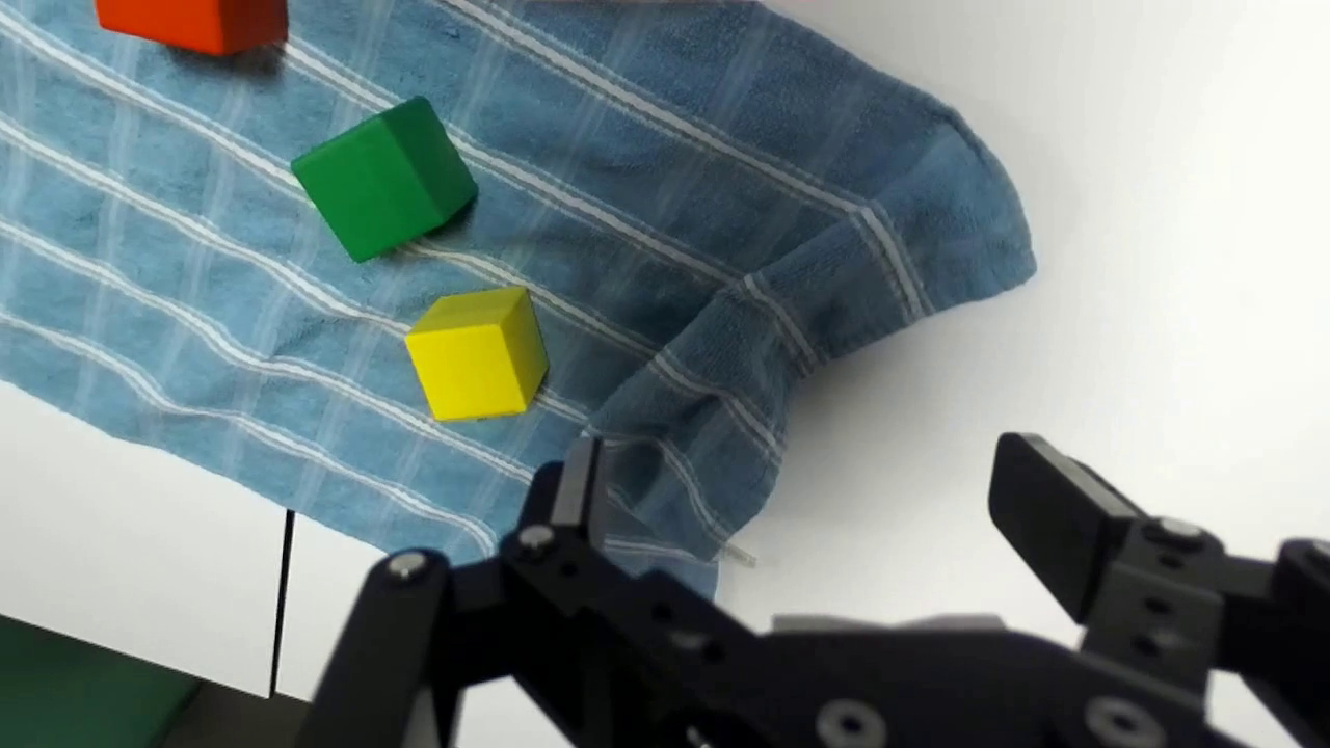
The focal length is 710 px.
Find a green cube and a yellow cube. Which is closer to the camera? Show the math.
Green cube: pixel (386, 182), depth ≈ 30.2 cm
Yellow cube: pixel (475, 359), depth ≈ 34.2 cm
Compare the depths: 30.2 < 34.2
Closer to the camera: green cube
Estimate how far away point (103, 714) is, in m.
0.85
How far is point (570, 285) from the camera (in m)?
0.37
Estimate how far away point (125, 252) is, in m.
0.39
